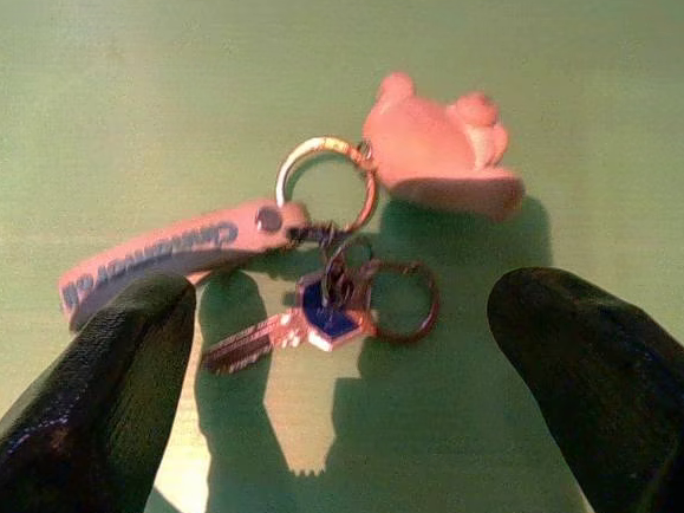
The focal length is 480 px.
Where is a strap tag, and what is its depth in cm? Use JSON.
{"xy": [178, 260], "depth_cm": 11.1}
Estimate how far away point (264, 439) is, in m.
0.111
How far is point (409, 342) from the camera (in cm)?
11.5
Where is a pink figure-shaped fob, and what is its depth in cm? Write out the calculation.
Pixel: (440, 147)
Opposite edges: (364, 127), (499, 162)
Size in the image = √((499 − 364)² + (162 − 127)²) = 139 px
Physical size ≈ 3.3 cm
Distance from the camera = focal length × physical size ÷ size in the image = 480 × 3.3 ÷ 139 = 11.4 cm
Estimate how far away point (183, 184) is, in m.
0.131
